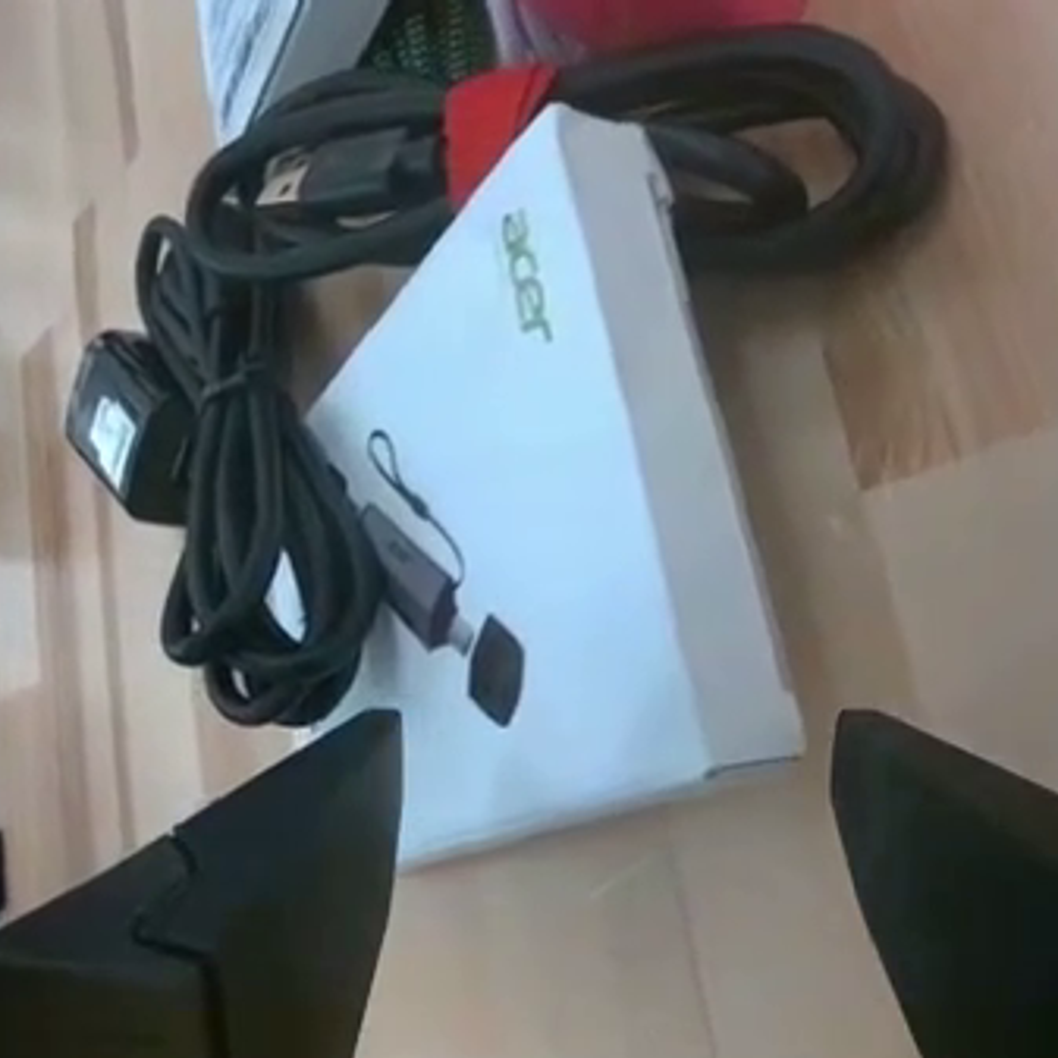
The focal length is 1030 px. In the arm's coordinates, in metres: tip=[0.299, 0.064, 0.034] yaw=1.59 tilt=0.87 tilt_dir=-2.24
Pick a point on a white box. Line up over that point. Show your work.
White box: pixel (525, 375)
Where the gripper would land: (638, 747)
Error right in the image ≈ -0.016 m
Error up in the image ≈ 0.046 m
Image right, in the arm's axes = (cos(yaw), sin(yaw)) = (cos(1.59), sin(1.59)) = (-0.019, 1.000)
Image up, in the arm's axes = (-sin(yaw), cos(yaw)) = (-1.000, -0.019)
Move = error right × image right + error up × image up = -0.016 × (-0.019, 1.000) + 0.046 × (-1.000, -0.019) = (-0.046, -0.017) m
Goal = tip + move = (0.299, 0.064) + (-0.046, -0.017) = (0.253, 0.047) m
Length of the move = √((-0.046)² + (-0.017)²) = 0.049 m
Lined up already (within 0.02 m)? 0.049 ≥ 0.02, so no
